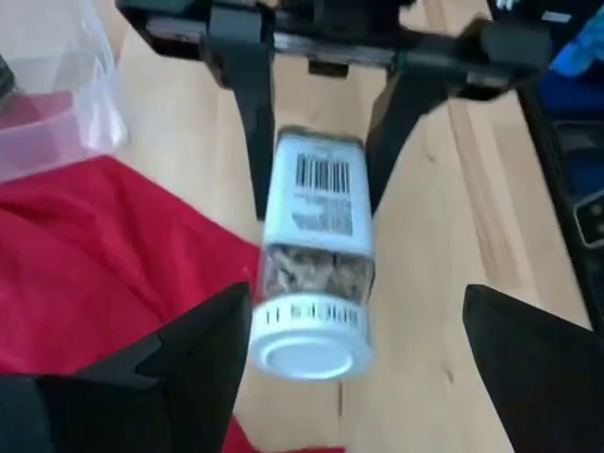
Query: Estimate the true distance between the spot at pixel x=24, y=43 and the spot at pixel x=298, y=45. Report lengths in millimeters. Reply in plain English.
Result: About 332 mm, straight-line.
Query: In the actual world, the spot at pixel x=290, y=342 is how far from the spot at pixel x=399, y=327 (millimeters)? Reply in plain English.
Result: Estimated: 207 mm.
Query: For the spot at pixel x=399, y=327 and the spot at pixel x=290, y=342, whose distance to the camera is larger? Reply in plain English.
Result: I think the spot at pixel x=399, y=327.
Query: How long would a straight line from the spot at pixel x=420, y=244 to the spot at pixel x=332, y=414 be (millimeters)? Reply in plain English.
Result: That's roughly 157 mm.
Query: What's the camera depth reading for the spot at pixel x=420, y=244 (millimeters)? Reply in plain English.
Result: Around 351 mm.
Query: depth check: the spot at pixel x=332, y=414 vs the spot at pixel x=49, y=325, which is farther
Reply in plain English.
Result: The spot at pixel x=332, y=414 sits farther back.
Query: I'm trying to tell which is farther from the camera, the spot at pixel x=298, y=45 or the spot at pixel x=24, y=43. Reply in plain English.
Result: I think the spot at pixel x=24, y=43.
